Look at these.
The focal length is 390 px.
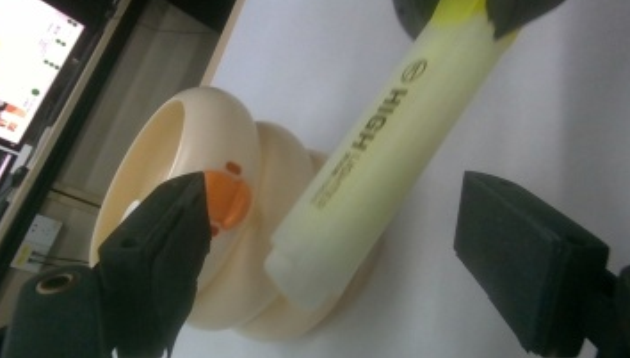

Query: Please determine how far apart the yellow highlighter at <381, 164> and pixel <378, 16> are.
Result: about 0.203 m
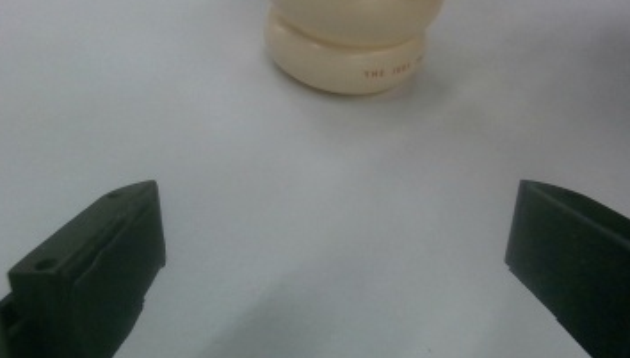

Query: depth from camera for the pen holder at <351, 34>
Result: about 0.198 m
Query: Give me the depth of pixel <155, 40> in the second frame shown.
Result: about 0.251 m
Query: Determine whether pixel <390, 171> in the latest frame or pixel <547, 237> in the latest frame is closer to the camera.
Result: pixel <547, 237> in the latest frame
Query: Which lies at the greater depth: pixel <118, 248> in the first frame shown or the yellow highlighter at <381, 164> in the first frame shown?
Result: the yellow highlighter at <381, 164> in the first frame shown
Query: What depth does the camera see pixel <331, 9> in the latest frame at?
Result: about 0.191 m
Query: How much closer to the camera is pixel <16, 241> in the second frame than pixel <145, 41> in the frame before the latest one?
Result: 1.413 m
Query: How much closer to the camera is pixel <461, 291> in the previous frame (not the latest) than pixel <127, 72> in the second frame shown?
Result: 0.078 m
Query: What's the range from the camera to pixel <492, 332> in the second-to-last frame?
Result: about 0.135 m
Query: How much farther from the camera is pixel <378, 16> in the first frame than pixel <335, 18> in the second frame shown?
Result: 0.070 m
